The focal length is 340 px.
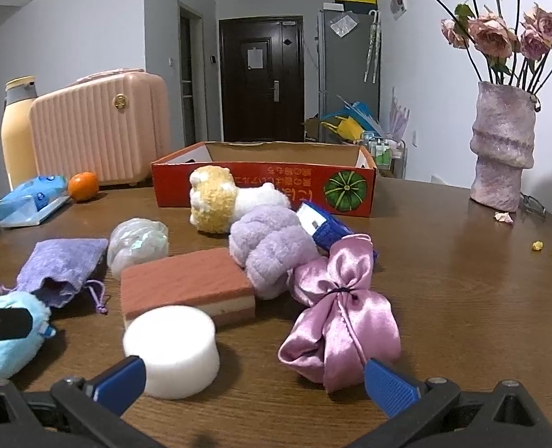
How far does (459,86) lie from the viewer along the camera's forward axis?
1.17 m

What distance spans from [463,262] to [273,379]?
0.897ft

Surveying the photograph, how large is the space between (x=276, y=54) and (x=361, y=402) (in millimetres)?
4903

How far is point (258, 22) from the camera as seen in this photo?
13.756 feet

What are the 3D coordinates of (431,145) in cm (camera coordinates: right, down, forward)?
(77.4, -41.5, 153.3)

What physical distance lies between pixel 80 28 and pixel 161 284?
10.871ft

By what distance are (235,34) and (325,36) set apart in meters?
2.14

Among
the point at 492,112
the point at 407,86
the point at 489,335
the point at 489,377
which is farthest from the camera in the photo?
the point at 407,86

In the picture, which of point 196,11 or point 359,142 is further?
point 196,11

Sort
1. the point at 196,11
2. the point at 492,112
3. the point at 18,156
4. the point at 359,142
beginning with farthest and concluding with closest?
the point at 196,11 → the point at 359,142 → the point at 18,156 → the point at 492,112

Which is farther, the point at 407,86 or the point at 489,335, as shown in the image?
the point at 407,86

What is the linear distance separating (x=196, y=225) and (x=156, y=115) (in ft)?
1.18

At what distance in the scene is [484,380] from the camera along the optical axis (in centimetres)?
18.4

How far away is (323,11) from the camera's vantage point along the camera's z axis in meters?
2.61

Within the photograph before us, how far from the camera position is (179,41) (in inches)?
125.32

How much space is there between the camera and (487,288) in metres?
0.29

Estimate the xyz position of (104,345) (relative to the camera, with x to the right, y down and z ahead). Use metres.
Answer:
(-0.129, 0.087, 0.217)

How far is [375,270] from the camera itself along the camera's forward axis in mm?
324

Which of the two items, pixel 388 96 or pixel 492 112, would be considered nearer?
pixel 492 112

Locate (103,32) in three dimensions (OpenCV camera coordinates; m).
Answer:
(-1.470, -1.796, 2.374)

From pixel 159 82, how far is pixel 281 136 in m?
4.33

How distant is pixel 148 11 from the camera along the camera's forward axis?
2.40 metres

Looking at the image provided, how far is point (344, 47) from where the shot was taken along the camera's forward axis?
271.6 centimetres
